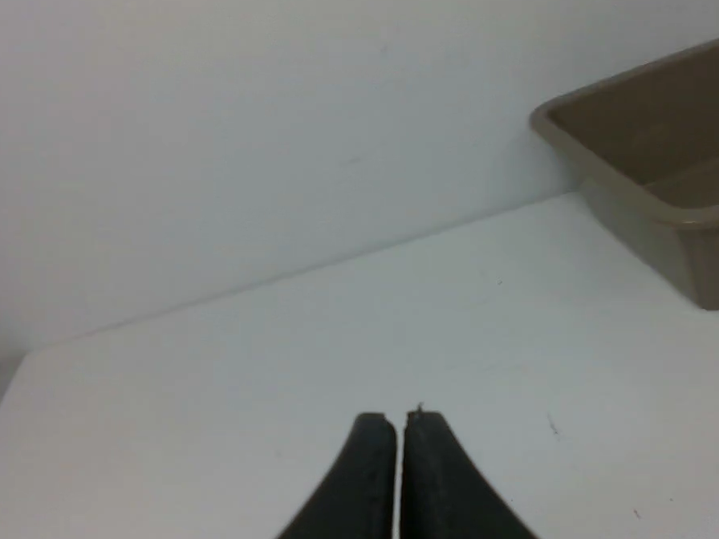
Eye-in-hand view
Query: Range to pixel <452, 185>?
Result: 61 cm
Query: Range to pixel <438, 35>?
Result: 54 cm
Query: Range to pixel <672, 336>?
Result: 44 cm
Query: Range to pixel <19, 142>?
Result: 54 cm
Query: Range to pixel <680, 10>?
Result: 56 cm
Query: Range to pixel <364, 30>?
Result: 53 cm
